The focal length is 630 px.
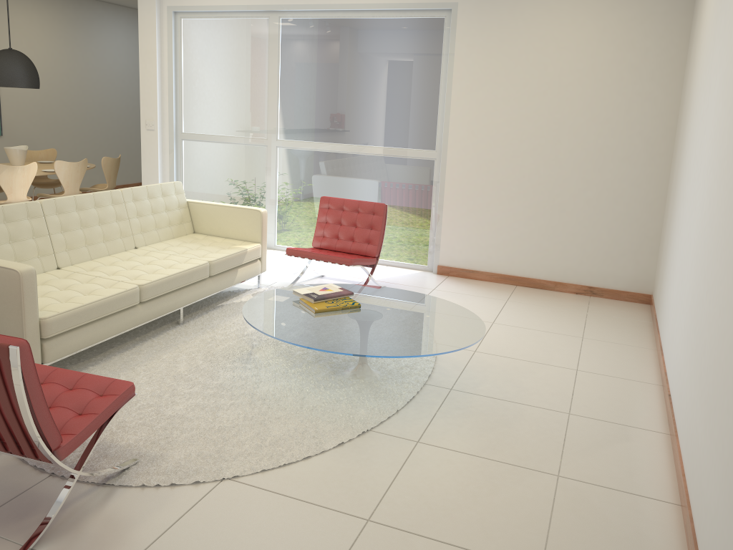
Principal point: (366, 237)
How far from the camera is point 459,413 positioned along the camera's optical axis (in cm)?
359

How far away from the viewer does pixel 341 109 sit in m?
6.80

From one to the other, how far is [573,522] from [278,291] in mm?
2404

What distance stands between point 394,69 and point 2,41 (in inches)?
237

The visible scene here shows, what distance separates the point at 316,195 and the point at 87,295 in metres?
3.41

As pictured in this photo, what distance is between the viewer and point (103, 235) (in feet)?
16.1

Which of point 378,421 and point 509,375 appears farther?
point 509,375

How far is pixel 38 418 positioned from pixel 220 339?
2168mm

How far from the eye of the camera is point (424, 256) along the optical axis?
6739mm

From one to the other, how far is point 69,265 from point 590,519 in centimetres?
375

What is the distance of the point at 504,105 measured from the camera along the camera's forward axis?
20.0 ft

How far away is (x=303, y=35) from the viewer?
6.82 metres

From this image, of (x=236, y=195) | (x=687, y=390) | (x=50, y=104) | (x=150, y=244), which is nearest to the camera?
(x=687, y=390)

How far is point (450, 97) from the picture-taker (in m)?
6.29

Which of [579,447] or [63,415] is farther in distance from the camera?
[579,447]

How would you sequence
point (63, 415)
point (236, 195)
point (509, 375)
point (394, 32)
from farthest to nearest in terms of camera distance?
point (236, 195) → point (394, 32) → point (509, 375) → point (63, 415)

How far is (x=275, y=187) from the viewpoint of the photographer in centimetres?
726

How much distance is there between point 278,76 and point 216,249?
2523 mm

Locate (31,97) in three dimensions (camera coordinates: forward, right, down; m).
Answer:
(9.48, -5.01, -2.09)

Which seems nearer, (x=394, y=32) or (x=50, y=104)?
(x=394, y=32)

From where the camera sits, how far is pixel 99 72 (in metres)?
10.7

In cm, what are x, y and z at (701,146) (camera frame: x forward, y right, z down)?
(377, 199, -54)

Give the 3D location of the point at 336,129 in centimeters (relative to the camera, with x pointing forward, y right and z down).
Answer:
(687, -33, -117)
